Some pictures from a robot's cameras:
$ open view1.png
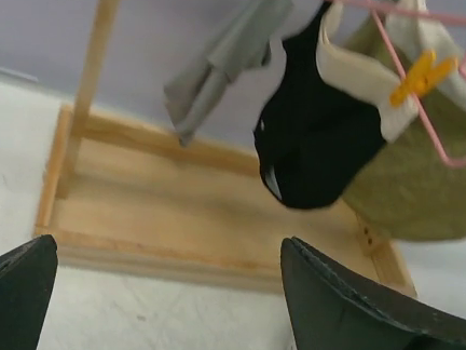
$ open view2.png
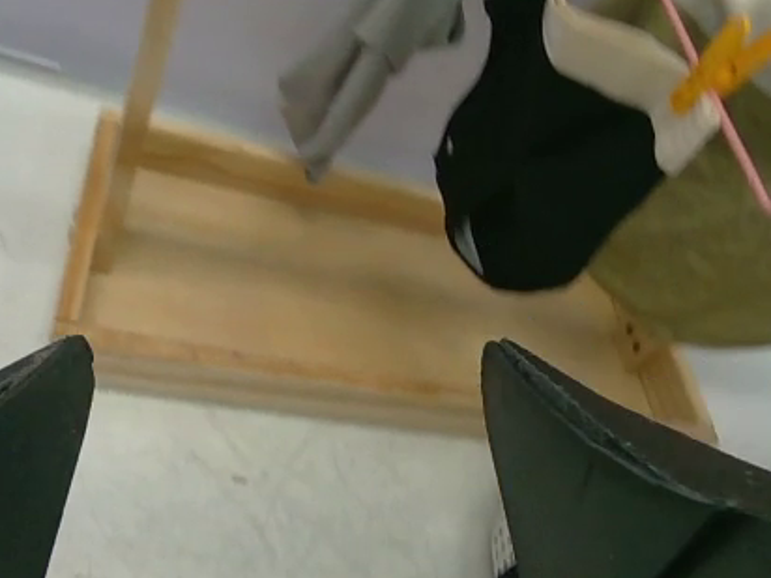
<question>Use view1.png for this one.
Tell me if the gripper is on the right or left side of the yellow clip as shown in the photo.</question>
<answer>left</answer>
